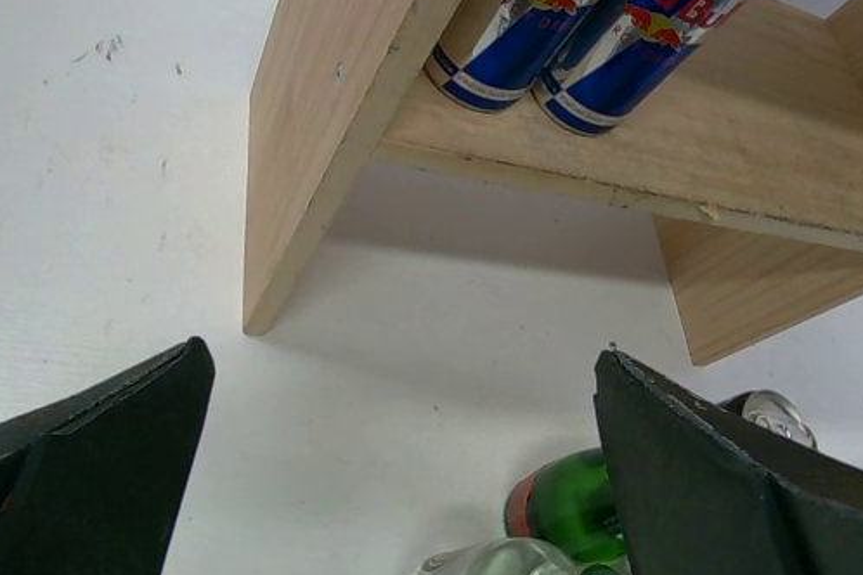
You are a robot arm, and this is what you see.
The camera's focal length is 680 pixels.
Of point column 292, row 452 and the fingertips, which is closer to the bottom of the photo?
Point column 292, row 452.
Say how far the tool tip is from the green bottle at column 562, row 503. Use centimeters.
Around 27.9 centimeters.
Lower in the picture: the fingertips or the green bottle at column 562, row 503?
The green bottle at column 562, row 503.
